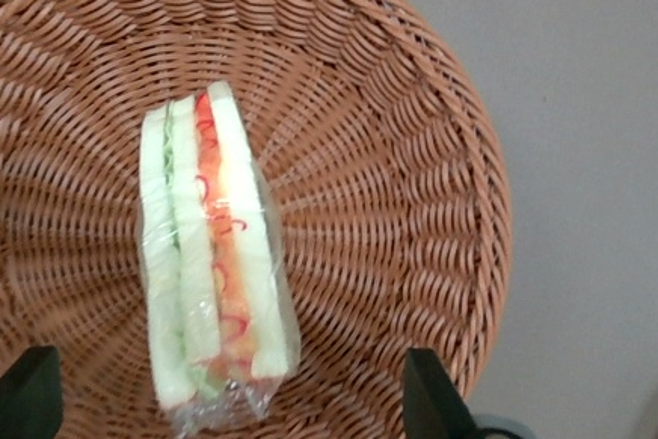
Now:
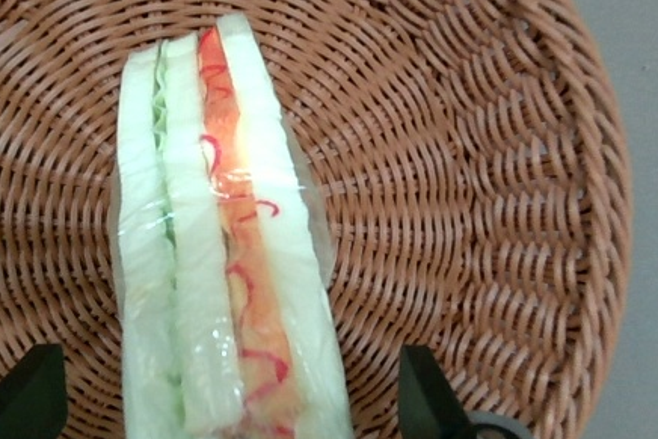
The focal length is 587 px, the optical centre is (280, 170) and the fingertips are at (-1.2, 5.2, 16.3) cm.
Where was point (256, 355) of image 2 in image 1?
[229, 318]
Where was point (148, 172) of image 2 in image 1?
[161, 202]
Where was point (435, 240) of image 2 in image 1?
[378, 239]
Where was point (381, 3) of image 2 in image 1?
[331, 63]
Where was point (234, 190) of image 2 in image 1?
[218, 213]
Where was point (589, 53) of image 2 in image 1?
[475, 104]
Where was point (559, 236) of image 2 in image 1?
[462, 234]
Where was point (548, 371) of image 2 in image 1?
[455, 333]
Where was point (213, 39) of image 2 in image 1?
[205, 101]
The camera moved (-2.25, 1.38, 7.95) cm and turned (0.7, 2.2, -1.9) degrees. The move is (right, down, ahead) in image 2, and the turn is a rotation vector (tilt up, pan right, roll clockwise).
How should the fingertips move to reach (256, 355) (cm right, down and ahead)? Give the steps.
In image 1: (229, 318)
Lens distortion: small
Corrected for the turn = (229, 318) rotated by (-0.7, -2.2, 1.9) degrees = (201, 324)
Disparity in x = 201 - 256 = -55 px
Pixels from centre = 201 - 280 = -79 px
Depth = (focal length * move right - pixels from centre * move ahead) / disparity = (587 * (-2.25) - (-79) * 7.95) / (-55) = (-1320.75 - (-628.05)) / (-55) = -692.7 / (-55) = 12.6 cm
Right of the camera = (x - centre x) * depth / focal length = (256 - 280) * 12.6 / 587 = -0.5 cm
Down from the camera = (y - centre y) * depth / focal length = (355 - 170) * 12.6 / 587 = 4.0 cm
Offset = (right, down, depth) - fingertips = (-0.5, 4.0, 12.6) - (-1.2, 5.2, 16.3) = (0.7, -1.2, -3.7) cm
Would closing now pinch that exact spot? no
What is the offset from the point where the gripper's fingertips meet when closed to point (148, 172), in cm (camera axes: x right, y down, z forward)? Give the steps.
In image 1: (161, 202)
Lens distortion: small
Corrected for the turn = (161, 202) rotated by (-0.7, -2.2, 1.9) degrees = (136, 205)
Disparity in y = 205 - 172 = 33 px
Pixels from centre = 205 - 170 = 35 px
Depth = (focal length * move down - pixels from centre * move ahead) / disparity = (587 * 1.38 - 35 * 7.95) / 33 = (810.06 - 278.25) / 33 = 531.81 / 33 = 16.1 cm
Right of the camera = (x - centre x) * depth / focal length = (148 - 280) * 16.1 / 587 = -3.6 cm
Down from the camera = (y - centre y) * depth / focal length = (172 - 170) * 16.1 / 587 = 0.1 cm
Offset = (right, down, depth) - fingertips = (-3.6, 0.1, 16.1) - (-1.2, 5.2, 16.3) = (-2.4, -5.1, -0.2) cm
Would closing now pinch that exact spot? no
